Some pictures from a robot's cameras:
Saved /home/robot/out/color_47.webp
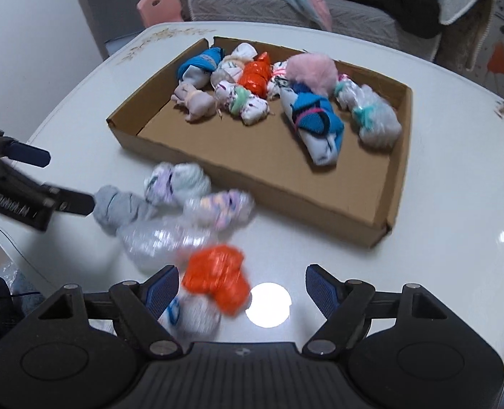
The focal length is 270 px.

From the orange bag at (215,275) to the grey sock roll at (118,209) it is 11.2 centimeters.
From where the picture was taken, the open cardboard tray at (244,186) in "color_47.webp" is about 23.1 centimeters away.
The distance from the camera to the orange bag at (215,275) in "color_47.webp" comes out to 19.0 centimeters.
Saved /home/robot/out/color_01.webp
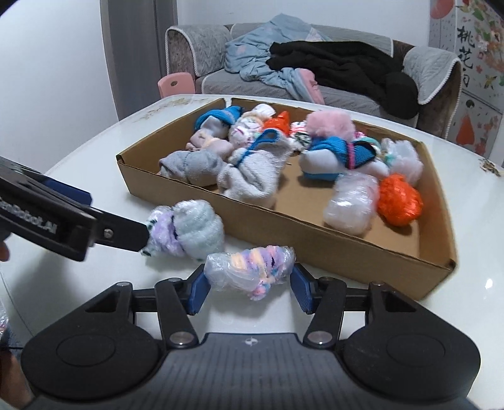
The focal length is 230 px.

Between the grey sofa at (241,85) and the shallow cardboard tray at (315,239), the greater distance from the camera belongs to the grey sofa.
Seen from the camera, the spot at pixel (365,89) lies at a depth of 88.6 centimeters.
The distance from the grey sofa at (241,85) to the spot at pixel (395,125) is 86.8 centimeters.
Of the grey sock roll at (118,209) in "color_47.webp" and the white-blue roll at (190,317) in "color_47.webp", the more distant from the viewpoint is the grey sock roll.
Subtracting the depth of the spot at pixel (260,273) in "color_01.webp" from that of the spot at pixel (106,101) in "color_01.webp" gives 96.6 centimeters.
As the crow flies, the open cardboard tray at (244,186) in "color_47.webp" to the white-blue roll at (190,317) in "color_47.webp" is 11.9 centimeters.
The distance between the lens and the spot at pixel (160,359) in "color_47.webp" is 5.1 centimeters.
